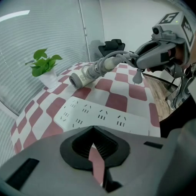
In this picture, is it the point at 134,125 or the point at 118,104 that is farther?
the point at 118,104

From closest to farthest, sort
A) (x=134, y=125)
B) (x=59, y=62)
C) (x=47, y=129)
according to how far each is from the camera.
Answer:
(x=134, y=125), (x=47, y=129), (x=59, y=62)

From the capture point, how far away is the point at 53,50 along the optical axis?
0.32 m

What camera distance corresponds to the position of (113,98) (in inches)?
7.63

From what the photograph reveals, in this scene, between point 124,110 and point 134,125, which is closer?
point 134,125

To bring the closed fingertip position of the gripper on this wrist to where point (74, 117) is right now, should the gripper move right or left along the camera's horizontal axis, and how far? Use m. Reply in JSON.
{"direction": "left", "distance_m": 0.054}

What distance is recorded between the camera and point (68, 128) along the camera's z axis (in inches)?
4.39

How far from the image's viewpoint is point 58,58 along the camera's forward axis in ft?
0.92

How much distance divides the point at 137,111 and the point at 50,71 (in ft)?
1.30

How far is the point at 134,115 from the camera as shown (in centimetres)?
11.6

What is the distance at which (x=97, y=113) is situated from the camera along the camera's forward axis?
0.13 m

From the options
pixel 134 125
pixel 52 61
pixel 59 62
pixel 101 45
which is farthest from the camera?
pixel 101 45

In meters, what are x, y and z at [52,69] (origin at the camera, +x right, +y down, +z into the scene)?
(-0.230, -0.152, 0.229)

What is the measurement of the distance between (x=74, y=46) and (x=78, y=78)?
63.6cm

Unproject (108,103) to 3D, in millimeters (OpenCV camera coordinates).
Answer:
(35, 16, 182)

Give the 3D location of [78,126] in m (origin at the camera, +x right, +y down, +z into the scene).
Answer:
(-0.040, 0.061, 0.112)

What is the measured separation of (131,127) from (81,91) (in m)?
0.20

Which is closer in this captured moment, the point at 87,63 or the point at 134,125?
the point at 134,125

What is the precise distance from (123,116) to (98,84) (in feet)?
0.57

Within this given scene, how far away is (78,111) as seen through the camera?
13.6 centimetres

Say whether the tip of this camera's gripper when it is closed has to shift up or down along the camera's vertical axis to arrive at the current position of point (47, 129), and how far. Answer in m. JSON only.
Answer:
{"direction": "down", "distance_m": 0.047}

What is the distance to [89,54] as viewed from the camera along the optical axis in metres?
0.79

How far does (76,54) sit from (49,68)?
56.9 centimetres

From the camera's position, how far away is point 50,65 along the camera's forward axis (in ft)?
0.68

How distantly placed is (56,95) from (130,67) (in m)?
0.50

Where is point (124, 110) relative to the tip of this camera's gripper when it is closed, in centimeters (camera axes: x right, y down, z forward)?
(8.1, -1.7, 5.0)

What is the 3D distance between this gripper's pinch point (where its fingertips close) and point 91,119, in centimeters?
1.6
